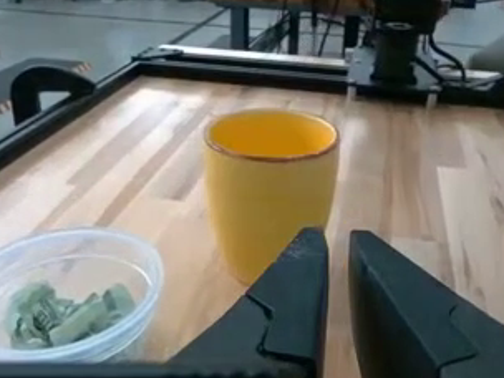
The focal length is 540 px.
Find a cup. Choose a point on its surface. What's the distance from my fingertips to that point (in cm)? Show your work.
Where the fingertips would meet: at (344, 259), depth ≈ 11.0 cm
Cup: at (274, 213), depth ≈ 32.6 cm
Forward = object depth − fingertip depth = 32.6 − 11.0 = 21.6 cm
Right of the fingertips ≈ -2.2 cm
Down from the fingertips ≈ 1.0 cm
Distance = √(forward² + right² + down²) = √(21.6² + (-2.2)² + 1.0²) = 21.7 cm
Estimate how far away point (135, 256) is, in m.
0.316
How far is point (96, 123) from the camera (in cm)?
61.5
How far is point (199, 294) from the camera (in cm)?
35.5
